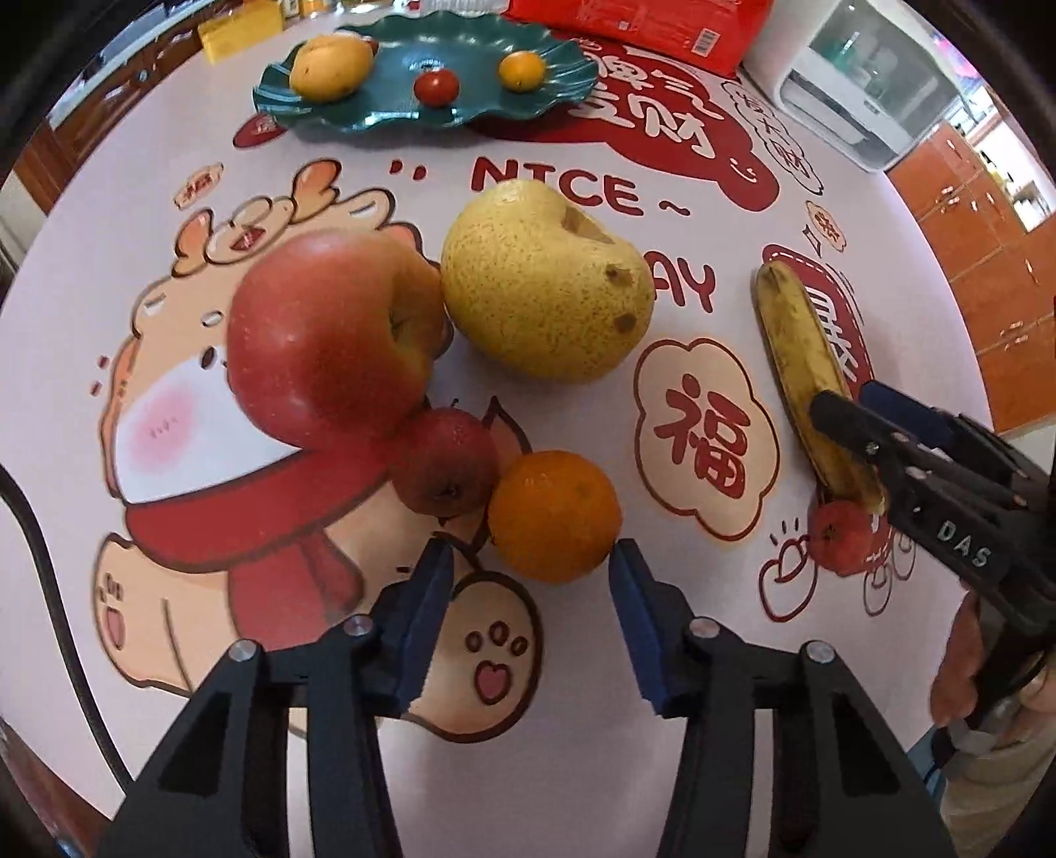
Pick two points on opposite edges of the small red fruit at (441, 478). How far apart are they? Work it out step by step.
Real size ≈ 3.3 cm
Opposite edges: (431, 516), (462, 410)
Size in the image = √((462 − 431)² + (516 − 410)²) = 110 px
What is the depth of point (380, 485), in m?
0.133
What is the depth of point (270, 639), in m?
0.113
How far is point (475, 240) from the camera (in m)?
0.102
